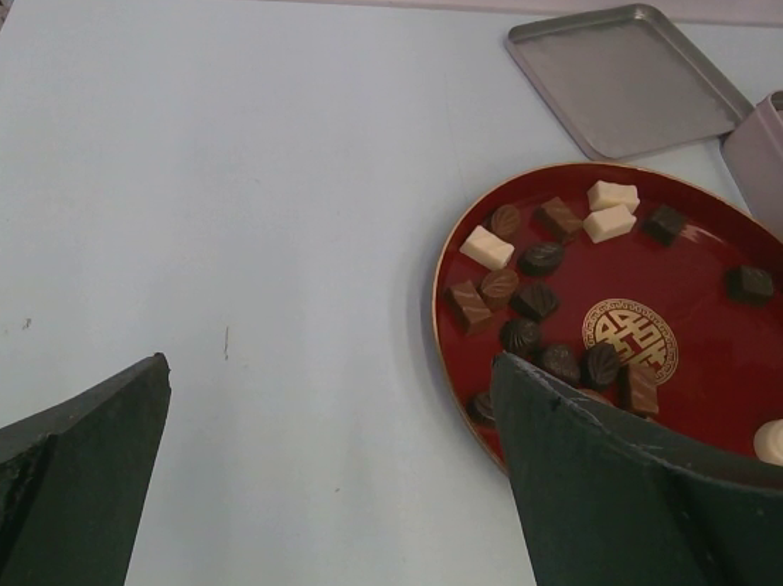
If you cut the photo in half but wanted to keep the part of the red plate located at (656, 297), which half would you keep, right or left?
right
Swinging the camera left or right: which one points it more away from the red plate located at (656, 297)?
left
